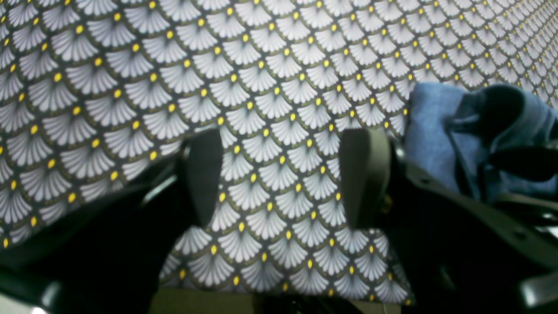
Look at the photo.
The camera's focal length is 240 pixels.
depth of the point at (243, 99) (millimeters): 203
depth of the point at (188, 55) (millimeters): 196
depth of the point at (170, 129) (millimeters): 184
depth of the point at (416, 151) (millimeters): 219
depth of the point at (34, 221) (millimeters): 152
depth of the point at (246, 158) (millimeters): 196
